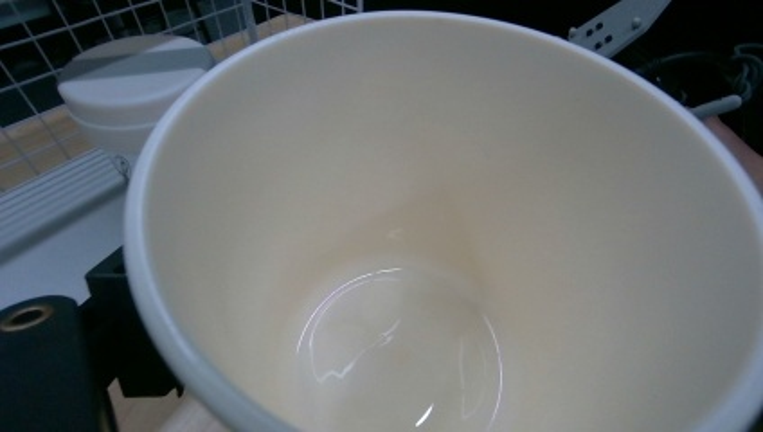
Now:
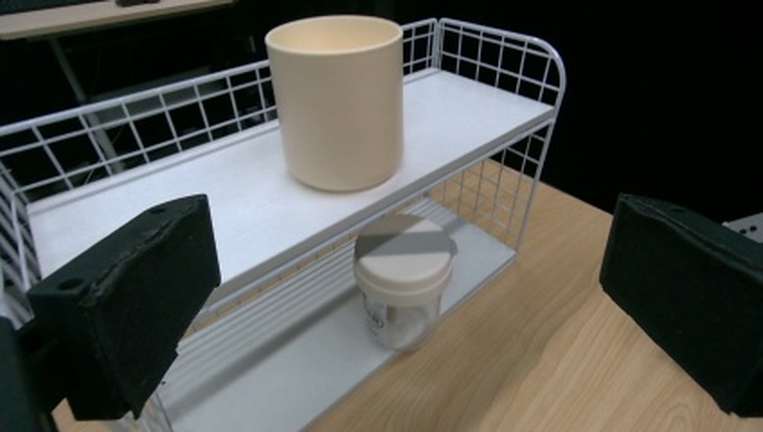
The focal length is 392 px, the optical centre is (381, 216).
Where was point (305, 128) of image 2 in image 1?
out of view
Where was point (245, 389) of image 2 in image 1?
out of view
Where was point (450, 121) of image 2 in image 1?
out of view
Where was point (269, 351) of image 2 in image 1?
[3, 260]
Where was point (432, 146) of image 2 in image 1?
out of view
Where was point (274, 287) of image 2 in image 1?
[29, 182]
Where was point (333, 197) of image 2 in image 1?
out of view
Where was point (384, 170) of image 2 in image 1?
out of view
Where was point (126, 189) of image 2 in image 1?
out of view
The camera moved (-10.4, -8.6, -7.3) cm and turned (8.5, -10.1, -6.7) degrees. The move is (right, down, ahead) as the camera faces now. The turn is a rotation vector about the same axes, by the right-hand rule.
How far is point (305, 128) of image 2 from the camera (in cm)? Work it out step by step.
Same point in image 1: out of view, so can't triangulate
Depth by eye ~ 22.9 cm
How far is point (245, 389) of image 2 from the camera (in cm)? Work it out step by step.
Same point in image 1: out of view, so can't triangulate
Depth by eye ~ 34.6 cm
